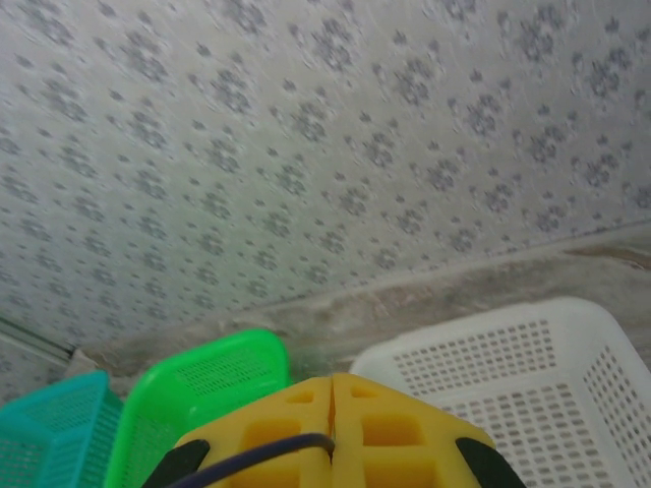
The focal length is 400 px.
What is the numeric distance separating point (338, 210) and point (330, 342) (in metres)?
0.20

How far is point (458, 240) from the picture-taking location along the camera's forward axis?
0.57 metres

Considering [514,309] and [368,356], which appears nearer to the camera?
[514,309]

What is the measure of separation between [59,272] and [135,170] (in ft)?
1.05

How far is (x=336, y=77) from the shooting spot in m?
0.39

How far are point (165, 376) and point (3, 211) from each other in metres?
0.33

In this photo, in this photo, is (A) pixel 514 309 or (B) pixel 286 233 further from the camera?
(B) pixel 286 233

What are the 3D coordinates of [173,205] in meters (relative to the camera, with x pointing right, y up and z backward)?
(-0.209, 0.053, -0.540)

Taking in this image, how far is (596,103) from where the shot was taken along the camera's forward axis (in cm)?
40.0

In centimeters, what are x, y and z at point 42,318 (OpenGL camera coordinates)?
(-58.4, -15.2, -80.6)

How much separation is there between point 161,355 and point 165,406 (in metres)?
0.18

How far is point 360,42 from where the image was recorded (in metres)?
0.36

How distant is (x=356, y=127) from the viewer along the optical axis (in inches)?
17.09

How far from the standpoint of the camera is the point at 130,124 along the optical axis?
0.44m

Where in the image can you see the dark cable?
(259, 453)

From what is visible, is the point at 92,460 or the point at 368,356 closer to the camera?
the point at 368,356

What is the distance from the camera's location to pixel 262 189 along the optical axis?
20.06 inches

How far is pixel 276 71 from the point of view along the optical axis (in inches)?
15.34
